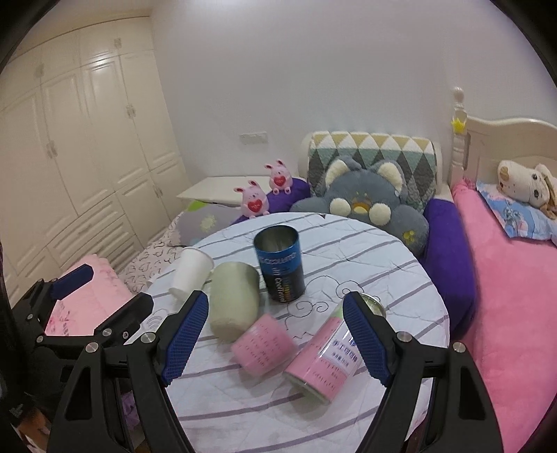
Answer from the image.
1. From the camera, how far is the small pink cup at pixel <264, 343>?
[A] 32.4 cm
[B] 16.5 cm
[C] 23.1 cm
C
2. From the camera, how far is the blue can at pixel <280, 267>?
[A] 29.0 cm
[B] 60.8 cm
A
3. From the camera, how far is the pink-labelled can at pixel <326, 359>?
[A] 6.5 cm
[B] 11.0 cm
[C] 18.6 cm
C
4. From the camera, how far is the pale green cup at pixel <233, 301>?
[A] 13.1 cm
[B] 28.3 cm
B
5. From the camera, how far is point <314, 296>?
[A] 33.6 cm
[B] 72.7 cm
A
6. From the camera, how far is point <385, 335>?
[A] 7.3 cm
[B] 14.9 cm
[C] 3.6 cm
A
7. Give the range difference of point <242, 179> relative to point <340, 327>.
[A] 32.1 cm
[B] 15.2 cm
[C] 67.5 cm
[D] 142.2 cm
D
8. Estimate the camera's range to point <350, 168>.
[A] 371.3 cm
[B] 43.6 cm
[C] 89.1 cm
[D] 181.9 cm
C
